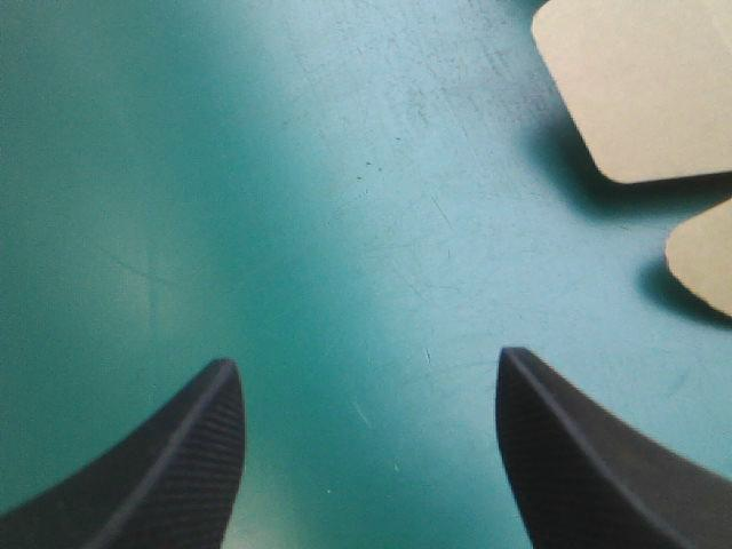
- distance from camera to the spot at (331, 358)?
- Its depth is about 14.5 inches.
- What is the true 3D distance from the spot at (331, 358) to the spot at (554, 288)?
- 5.9 inches
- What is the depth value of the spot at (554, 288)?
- 14.2 inches or so.
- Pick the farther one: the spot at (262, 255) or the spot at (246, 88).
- The spot at (246, 88) lies farther out.
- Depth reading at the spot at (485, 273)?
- Estimated at 14.6 inches.
